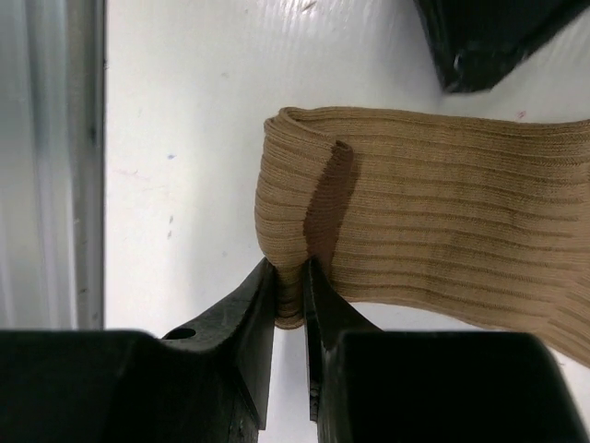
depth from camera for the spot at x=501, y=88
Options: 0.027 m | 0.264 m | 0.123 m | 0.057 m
0.123 m
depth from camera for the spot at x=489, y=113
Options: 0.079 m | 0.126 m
0.126 m
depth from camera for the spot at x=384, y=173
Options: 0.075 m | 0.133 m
0.133 m
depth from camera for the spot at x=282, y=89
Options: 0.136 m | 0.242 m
0.136 m
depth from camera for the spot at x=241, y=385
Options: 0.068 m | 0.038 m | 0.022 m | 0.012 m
0.068 m
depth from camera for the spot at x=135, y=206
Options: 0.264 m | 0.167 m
0.167 m
